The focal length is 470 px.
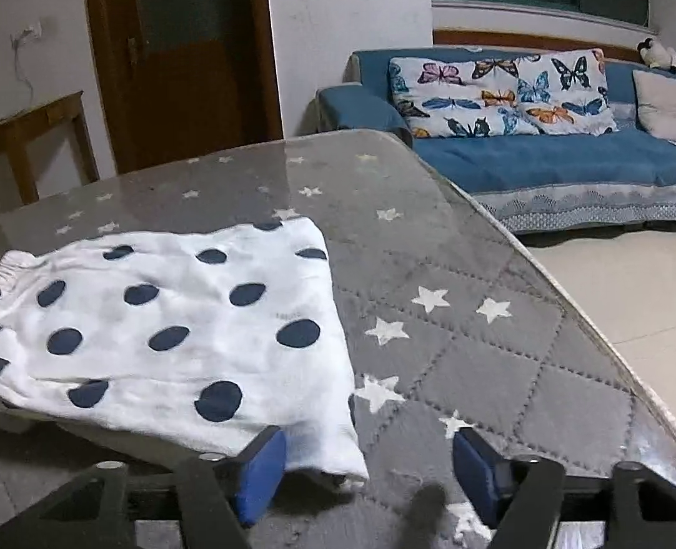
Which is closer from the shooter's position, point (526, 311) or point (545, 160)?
point (526, 311)

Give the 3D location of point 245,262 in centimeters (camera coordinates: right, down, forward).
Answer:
(-5.6, -0.8, 27.9)

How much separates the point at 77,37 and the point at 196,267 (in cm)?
225.3

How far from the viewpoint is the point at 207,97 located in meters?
2.27

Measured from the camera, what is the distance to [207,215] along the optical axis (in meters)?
0.43

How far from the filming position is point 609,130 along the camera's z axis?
200.1 cm

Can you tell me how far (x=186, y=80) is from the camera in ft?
7.22

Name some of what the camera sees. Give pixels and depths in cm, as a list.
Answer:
- blue sofa (586, 159): 159.7 cm

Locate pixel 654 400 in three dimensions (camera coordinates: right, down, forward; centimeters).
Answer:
(15.4, 5.8, 18.2)

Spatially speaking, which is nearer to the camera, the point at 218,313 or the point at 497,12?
the point at 218,313

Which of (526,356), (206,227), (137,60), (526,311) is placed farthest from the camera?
(137,60)

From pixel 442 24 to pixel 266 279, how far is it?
2.67 meters

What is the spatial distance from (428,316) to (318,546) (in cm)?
14.8

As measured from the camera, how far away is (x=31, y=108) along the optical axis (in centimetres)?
159.0

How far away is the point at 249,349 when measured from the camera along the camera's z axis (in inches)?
8.09

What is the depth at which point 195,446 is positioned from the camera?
162mm

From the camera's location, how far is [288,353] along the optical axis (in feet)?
0.66

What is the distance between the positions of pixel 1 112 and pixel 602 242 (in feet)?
9.68
